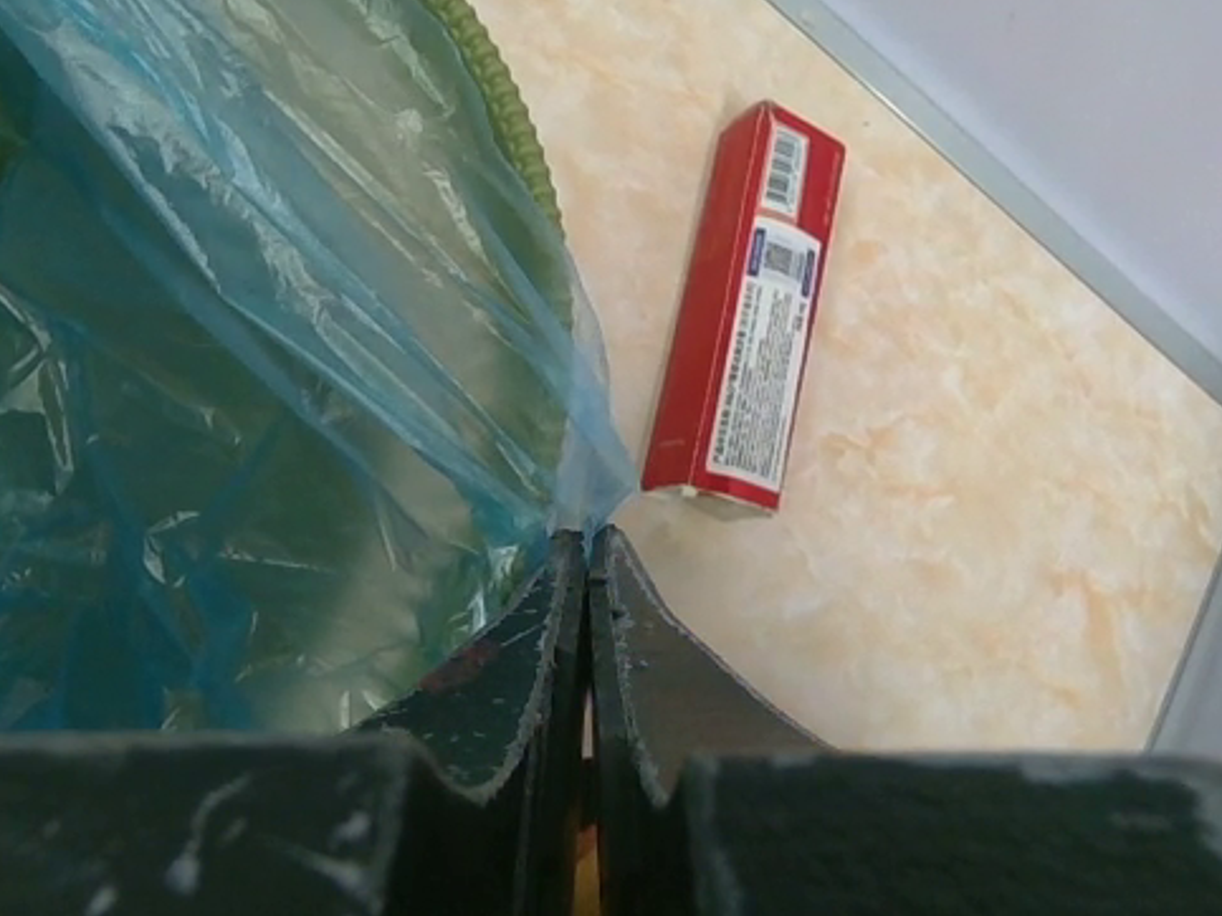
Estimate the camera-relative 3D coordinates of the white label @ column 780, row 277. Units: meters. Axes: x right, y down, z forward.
(0.073, -0.060, 0.440)
